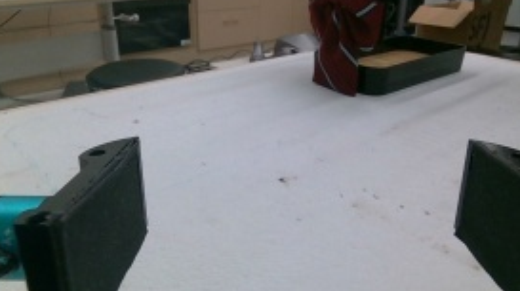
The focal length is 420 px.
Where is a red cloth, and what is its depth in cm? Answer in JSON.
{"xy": [345, 14], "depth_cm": 39.6}
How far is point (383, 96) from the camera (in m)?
0.432
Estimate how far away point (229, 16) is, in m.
3.048
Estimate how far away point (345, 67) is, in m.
0.419
